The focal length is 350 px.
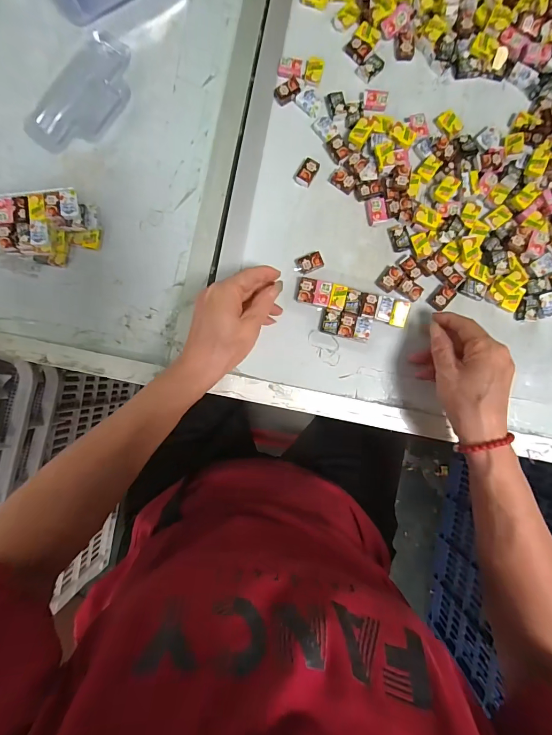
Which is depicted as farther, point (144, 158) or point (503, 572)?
point (144, 158)

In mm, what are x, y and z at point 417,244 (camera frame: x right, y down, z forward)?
(150, -130, 368)

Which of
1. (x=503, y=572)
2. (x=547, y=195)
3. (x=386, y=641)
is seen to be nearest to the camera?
(x=386, y=641)

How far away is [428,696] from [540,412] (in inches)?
11.68

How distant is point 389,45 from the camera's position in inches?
14.82

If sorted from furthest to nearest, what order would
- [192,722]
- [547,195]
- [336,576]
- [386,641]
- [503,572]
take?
[547,195] > [503,572] > [336,576] > [386,641] > [192,722]

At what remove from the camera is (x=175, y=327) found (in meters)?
0.382

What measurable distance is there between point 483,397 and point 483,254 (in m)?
0.177

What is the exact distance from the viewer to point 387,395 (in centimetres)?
36.9

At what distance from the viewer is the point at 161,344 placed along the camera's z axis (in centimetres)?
38.0

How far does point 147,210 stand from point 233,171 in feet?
0.340

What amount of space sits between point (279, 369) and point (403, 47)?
0.370 metres

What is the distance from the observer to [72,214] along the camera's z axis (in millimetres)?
353

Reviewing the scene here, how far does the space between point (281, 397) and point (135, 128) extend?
337 mm

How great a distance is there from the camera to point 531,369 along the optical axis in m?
0.369

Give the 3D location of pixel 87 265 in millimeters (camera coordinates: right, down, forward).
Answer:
(-207, -112, 384)

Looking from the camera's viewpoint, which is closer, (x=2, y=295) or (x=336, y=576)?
(x=336, y=576)

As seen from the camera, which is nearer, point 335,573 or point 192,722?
point 192,722

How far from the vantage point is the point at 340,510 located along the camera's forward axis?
1.252 feet

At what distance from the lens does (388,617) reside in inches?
8.81

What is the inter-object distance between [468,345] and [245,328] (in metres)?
0.197

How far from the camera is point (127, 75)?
0.383 metres

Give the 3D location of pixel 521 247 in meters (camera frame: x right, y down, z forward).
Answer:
(0.252, -0.123, 0.356)
